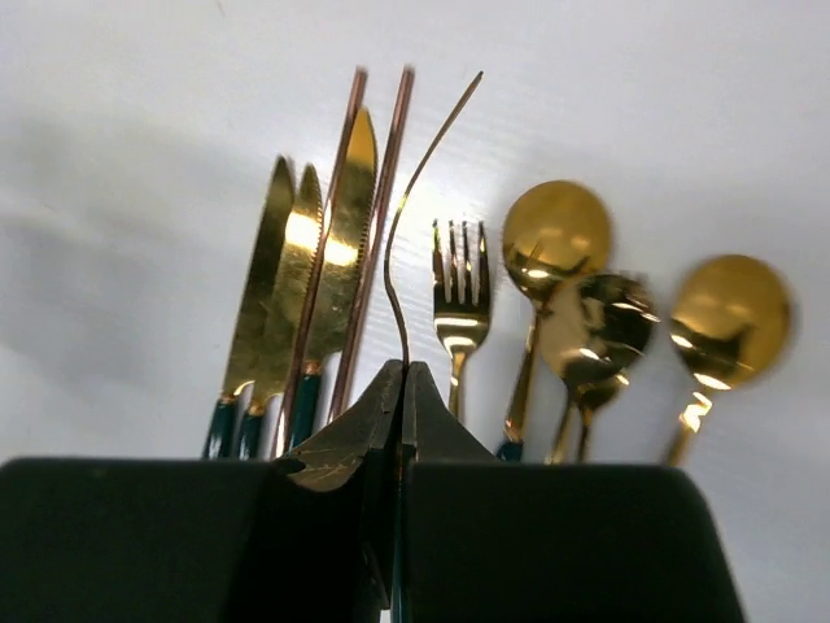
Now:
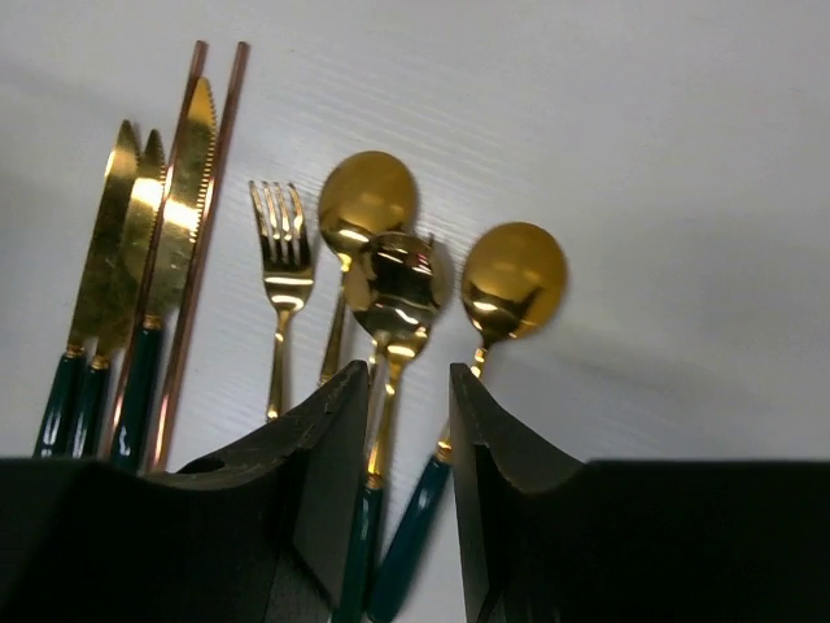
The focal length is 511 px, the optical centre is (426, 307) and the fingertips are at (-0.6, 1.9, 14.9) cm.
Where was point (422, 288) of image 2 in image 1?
[623, 328]
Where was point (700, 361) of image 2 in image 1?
out of view
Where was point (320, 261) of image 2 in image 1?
[498, 299]
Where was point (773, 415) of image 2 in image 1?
out of view
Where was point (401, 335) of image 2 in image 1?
[597, 379]
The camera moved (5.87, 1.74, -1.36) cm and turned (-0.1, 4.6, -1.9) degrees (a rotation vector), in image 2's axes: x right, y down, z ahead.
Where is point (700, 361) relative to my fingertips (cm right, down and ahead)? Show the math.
In image 1: out of view, so can't triangulate
Estimated depth ≈ 19.3 cm
Right of the camera ≈ 10.5 cm
Down from the camera ≈ 2.0 cm
From the fingertips = (right, down, depth) - fingertips = (10.5, 2.0, 19.3) - (-0.6, 1.9, 14.9) = (11.1, 0.1, 4.4) cm
Between the fingers? no
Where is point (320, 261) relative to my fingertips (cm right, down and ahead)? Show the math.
In image 1: (498, 299)
Lens distortion: small
Without the rotation = (498, 299) rotated by (0.1, -4.6, 1.9) degrees = (457, 300)
Parallax in x = 457 - 320 = 137 px
Pixels from centre = 457 - 426 = 31 px
Depth = (focal length × move right - pixels from centre × move ahead) / parallax = (511 × 5.87 - 31 × (-1.36)) / 137 = (2999.57 - (-42.16)) / 137 = 3041.73 / 137 = 22.2 cm
Right of the camera = (x - centre x) × depth / focal length = (320 - 426) × 22.2 / 511 = -4.6 cm
Down from the camera = (y - centre y) × depth / focal length = (261 - 307) × 22.2 / 511 = -2.0 cm
From the fingertips = (right, down, depth) - fingertips = (-4.6, -2.0, 22.2) - (-0.6, 1.9, 14.9) = (-4.0, -3.9, 7.3) cm
Between the fingers? no
